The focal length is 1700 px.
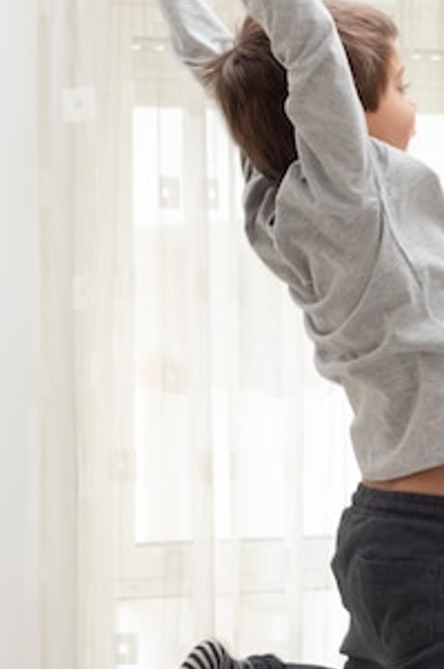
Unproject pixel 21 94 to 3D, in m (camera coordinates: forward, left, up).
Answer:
(3.32, 0.38, 0.46)

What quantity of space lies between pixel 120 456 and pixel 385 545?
1209 mm

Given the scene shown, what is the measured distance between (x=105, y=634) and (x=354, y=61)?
1472mm

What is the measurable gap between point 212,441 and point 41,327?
39 cm

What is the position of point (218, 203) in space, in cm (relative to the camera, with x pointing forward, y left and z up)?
(335, 1, 26)

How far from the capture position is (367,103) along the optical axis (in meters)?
2.21

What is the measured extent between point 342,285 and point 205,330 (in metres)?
1.21

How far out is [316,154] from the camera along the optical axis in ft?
6.66

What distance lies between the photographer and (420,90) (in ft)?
11.5

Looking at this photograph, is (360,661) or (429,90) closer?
(360,661)

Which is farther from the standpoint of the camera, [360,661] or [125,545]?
[125,545]

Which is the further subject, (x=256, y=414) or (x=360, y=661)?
(x=256, y=414)

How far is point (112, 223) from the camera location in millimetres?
3290

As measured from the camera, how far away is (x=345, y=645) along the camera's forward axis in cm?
227

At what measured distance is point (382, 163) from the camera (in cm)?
214

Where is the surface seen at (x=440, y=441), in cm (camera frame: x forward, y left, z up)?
(212, -27, -13)

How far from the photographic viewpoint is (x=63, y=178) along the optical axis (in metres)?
3.29

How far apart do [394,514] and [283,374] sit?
123cm

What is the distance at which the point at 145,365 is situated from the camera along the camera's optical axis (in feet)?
10.9

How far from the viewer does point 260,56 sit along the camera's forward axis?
216 cm

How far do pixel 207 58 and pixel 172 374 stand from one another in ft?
3.48
